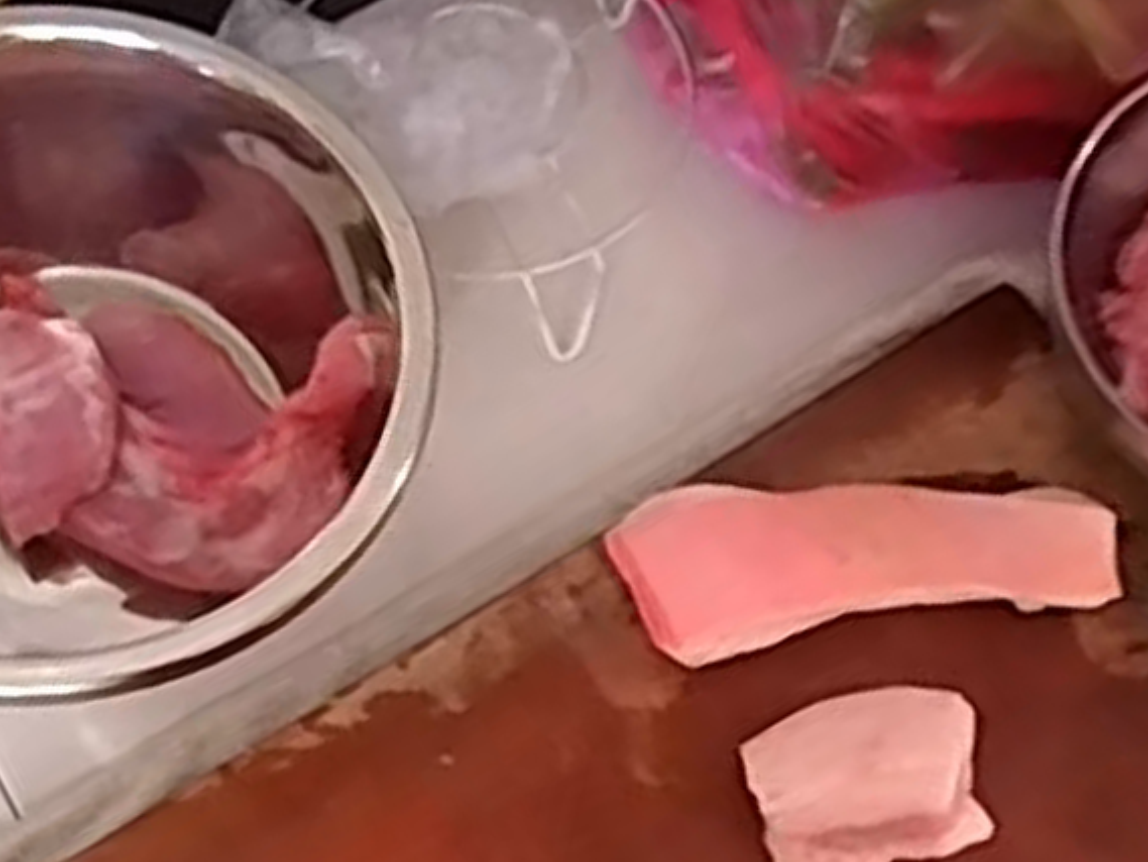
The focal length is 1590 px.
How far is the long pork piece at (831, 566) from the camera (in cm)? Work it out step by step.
Edge pixels: (624, 585), (1113, 513)
Real span ≈ 15.8 cm
Apparent span = √((1113 − 624)² + (585 − 513)²) = 494 px
Distance = focal length × real span / apparent span = 1590 × 15.8 / 494 = 50.9 cm
